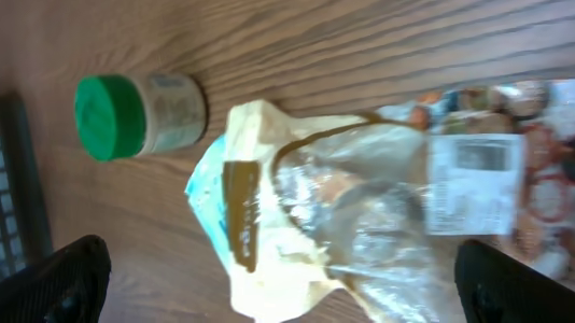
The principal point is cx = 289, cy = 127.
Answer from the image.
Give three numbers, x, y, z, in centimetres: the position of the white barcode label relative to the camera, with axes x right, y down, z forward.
(9.4, 1.7, 17.5)
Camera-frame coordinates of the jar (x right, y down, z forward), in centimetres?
(-11.0, -1.0, 25.6)
